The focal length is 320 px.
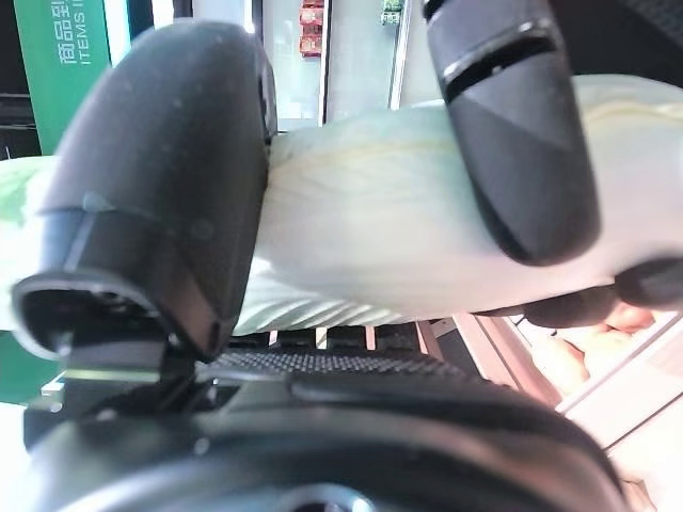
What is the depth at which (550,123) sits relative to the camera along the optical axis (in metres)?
0.065

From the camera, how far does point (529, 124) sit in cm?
6.6

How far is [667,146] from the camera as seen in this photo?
2.91 inches

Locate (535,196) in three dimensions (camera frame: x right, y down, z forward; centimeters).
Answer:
(4.7, -1.2, 6.8)

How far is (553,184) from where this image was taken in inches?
2.61

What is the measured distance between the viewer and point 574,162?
0.211 feet

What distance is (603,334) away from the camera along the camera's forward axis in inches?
13.70

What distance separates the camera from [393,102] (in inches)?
82.72

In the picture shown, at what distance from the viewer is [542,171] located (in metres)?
0.067

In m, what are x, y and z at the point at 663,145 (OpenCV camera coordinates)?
(0.082, -0.026, 0.074)

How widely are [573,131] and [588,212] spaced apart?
17 mm
